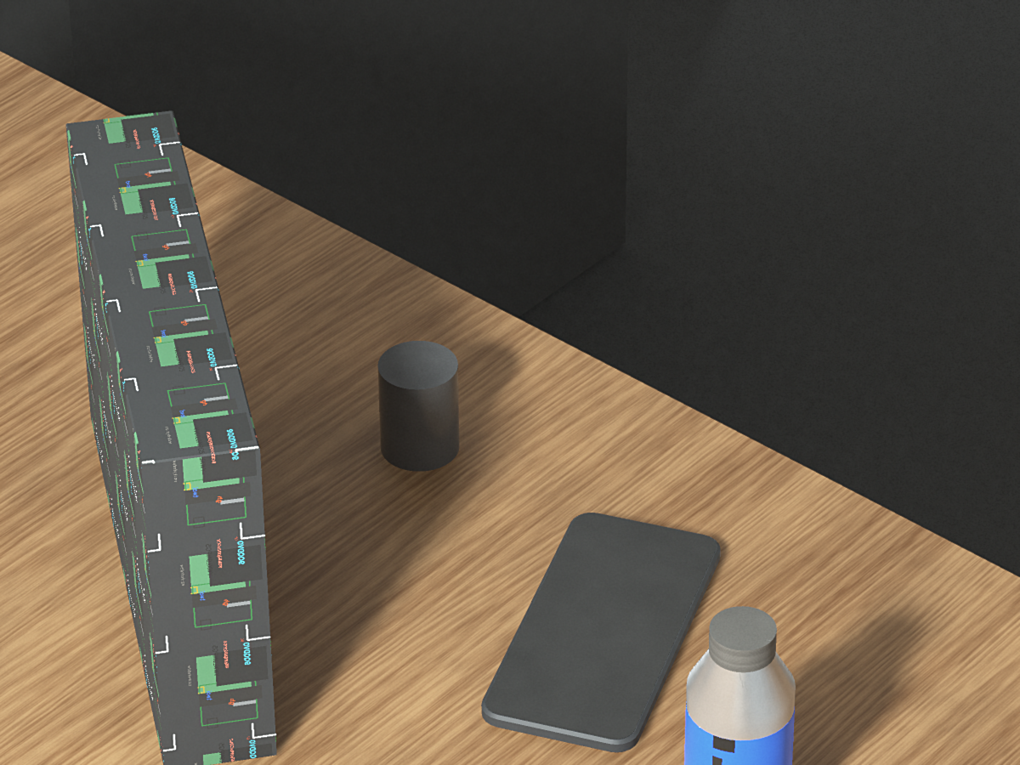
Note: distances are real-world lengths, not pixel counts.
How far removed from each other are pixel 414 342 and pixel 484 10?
143.8cm

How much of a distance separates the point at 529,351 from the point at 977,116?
6.173 ft

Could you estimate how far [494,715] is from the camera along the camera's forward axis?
2013 millimetres

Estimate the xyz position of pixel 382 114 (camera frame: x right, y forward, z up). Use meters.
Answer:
(-0.105, 3.524, 0.221)

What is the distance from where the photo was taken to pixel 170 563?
1.919 m

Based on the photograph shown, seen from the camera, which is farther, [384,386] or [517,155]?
[517,155]

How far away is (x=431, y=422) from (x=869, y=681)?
10.52 inches

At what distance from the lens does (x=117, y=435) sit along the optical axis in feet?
6.600

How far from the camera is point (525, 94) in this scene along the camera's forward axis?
12.058 feet

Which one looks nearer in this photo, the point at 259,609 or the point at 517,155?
the point at 259,609

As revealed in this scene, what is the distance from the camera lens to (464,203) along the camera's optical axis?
3671 millimetres

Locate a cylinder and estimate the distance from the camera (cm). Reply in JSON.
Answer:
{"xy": [418, 405], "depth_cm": 214.3}

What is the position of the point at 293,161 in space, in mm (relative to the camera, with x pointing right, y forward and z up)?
(-175, 3455, 178)

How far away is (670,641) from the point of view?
2053 mm

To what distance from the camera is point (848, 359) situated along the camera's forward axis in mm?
3766

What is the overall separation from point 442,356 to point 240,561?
0.265 metres

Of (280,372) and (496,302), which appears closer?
(280,372)

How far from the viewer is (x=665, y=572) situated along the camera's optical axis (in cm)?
209.3

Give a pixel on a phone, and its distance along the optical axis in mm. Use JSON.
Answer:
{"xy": [602, 632], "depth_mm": 2058}
